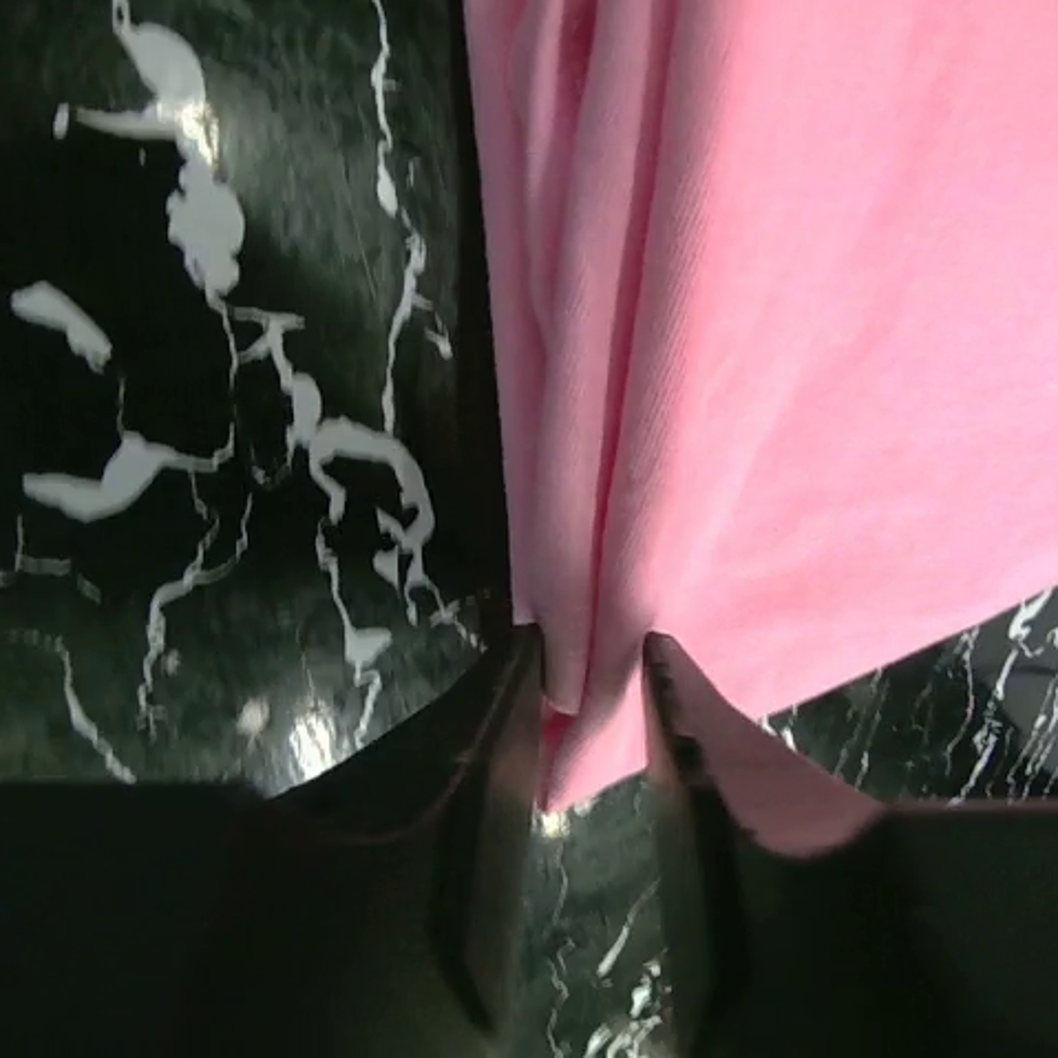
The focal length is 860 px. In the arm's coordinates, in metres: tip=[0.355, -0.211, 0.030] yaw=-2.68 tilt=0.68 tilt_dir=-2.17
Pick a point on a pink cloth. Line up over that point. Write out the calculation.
Pink cloth: pixel (900, 301)
Spot straight below the gripper: (590, 647)
Offset right in the picture: about 0.065 m
Offset up in the picture: about 0.050 m
Picture right, in the arm's axes = (cos(yaw), sin(yaw)) = (cos(-2.68), sin(-2.68)) = (-0.895, -0.445)
Picture up, in the arm's axes = (-sin(yaw), cos(yaw)) = (0.445, -0.895)
Move = offset right * picture right + offset up * picture up = 0.065 * (-0.895, -0.445) + 0.050 * (0.445, -0.895) = (-0.036, -0.074) m
Goal = tip + move = (0.355, -0.211) + (-0.036, -0.074) = (0.319, -0.285) m
Length of the move = sqrt((-0.036)^2 + (-0.074)^2) = 0.082 m
Lined up already (within 0.02 m)? 0.082 >= 0.02, so no
